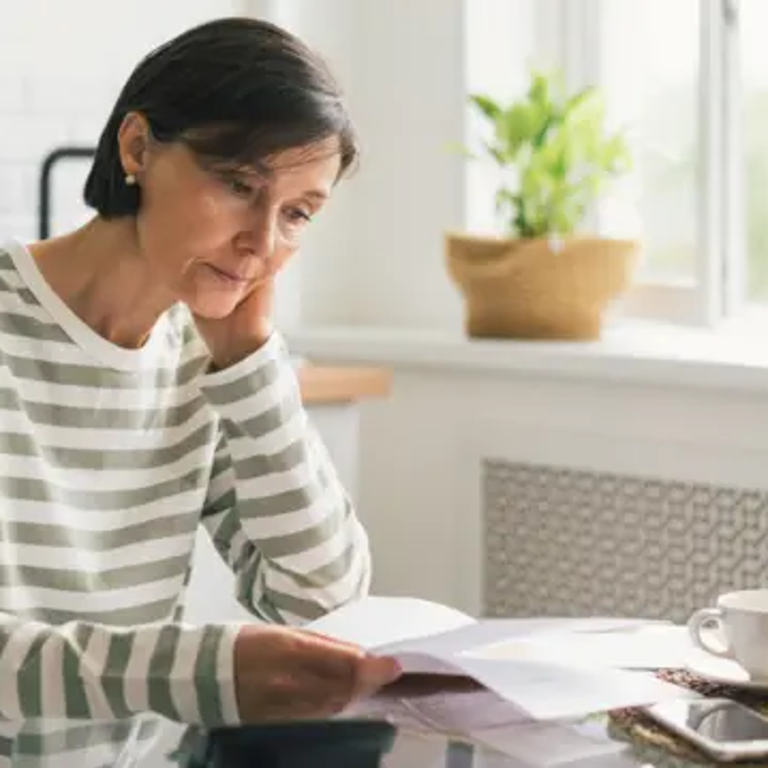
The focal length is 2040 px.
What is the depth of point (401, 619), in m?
1.618
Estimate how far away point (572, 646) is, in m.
1.534
